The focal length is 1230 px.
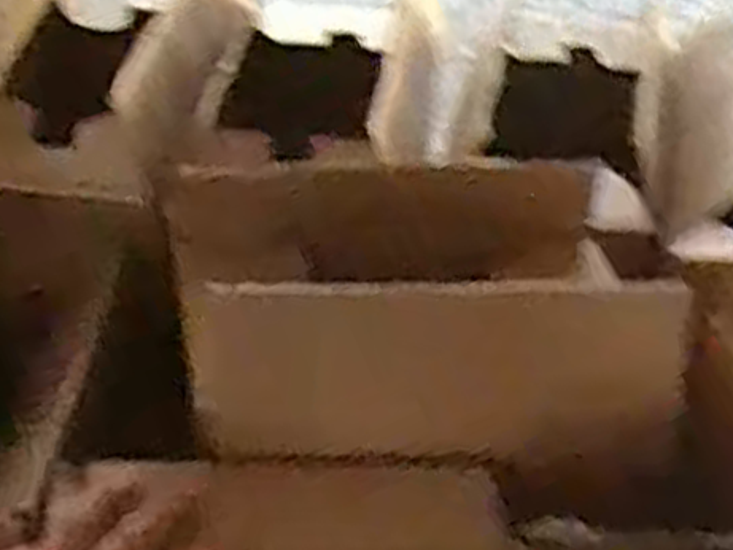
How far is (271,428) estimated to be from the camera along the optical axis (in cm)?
57.0

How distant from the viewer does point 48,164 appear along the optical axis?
710 millimetres

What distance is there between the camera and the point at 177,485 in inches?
22.43

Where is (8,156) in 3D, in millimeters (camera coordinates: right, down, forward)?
(-201, -67, 706)

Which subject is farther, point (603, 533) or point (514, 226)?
point (514, 226)

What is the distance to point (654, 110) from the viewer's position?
0.715 meters

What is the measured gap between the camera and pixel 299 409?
56.1cm

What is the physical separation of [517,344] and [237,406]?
0.130 metres

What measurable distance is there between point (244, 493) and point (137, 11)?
0.391 meters

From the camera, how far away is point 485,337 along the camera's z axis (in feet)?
1.822

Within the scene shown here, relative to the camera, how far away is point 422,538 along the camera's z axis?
54.1 centimetres

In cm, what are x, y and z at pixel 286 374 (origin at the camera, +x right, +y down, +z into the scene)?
(-3.5, 4.4, 54.7)

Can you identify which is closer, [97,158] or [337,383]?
[337,383]

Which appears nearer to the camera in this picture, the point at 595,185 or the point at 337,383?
the point at 337,383

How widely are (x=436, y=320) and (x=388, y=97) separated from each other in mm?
170

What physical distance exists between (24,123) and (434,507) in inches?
13.60

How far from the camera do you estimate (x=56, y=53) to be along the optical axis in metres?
0.802

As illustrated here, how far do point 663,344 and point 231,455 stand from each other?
0.687 feet

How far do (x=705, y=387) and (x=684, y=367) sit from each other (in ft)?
0.043

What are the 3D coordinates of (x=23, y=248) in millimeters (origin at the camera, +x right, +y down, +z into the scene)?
(-196, -15, 719)

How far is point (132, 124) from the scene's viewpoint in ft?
2.351
